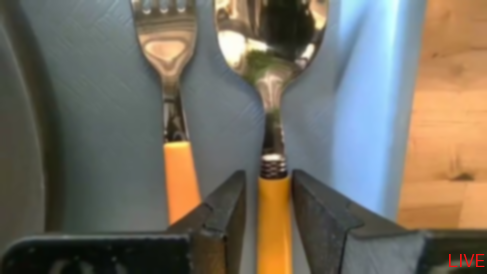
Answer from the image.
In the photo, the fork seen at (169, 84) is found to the left of the gripper.
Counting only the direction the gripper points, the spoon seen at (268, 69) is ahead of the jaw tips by 0.7 cm.
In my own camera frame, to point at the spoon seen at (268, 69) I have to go up.
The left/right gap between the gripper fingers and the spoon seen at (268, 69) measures 0.2 cm to the left.
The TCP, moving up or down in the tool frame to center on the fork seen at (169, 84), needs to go 4.1 cm up.
